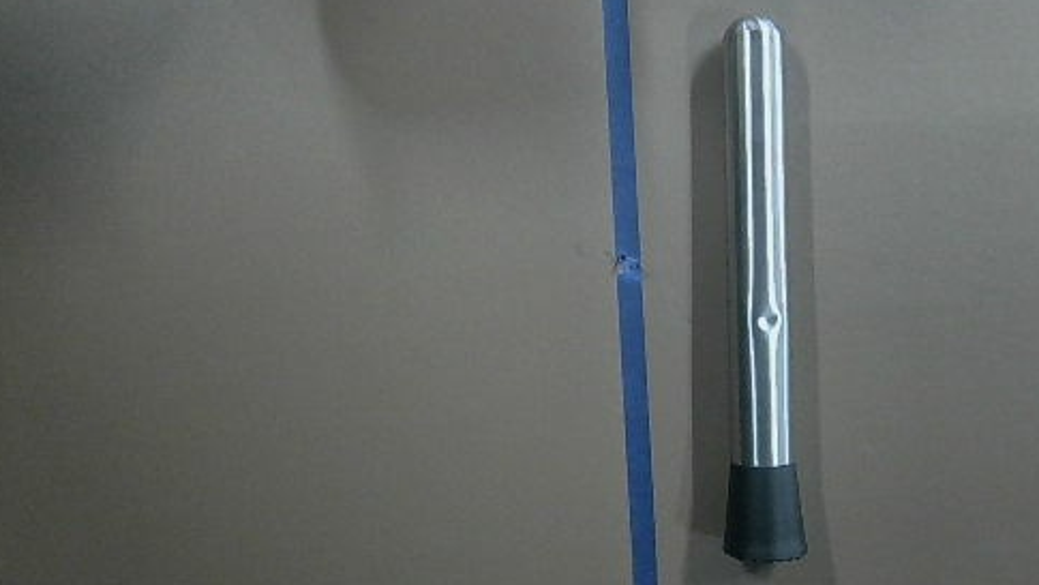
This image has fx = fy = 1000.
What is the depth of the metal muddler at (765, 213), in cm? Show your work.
True size ≈ 20.4 cm
Edge pixels: (765, 20), (765, 560)
Apparent size = 560 − 20 = 540 px
Distance = focal length × true size / apparent size = 1000 × 20.4 / 540 = 37.8 cm
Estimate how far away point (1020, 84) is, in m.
0.405
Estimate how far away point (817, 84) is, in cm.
40.0
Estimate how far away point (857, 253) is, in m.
0.401
